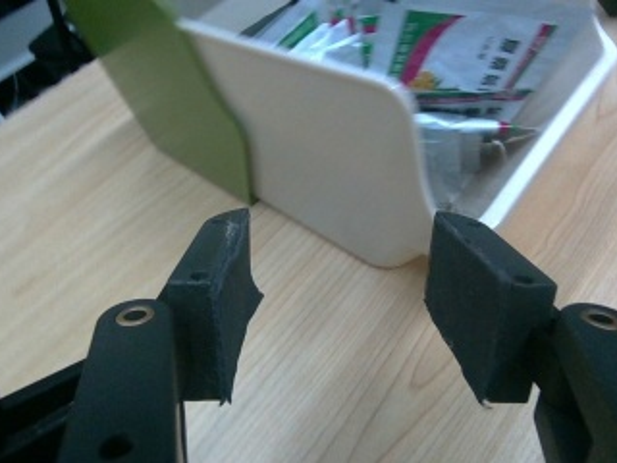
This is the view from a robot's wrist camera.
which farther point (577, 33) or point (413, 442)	point (577, 33)
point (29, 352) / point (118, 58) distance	172 mm
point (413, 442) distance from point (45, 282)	233 mm
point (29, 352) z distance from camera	226 mm
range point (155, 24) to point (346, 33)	93 mm
